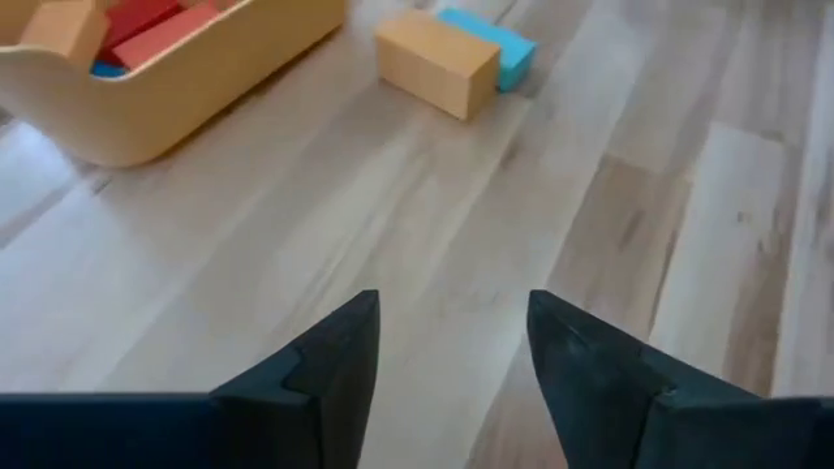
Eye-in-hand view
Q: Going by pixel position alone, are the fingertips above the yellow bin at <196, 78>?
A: No
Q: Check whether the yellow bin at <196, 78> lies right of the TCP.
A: No
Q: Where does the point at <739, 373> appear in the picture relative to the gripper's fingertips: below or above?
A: Below
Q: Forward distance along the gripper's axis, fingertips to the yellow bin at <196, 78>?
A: 4.5 inches
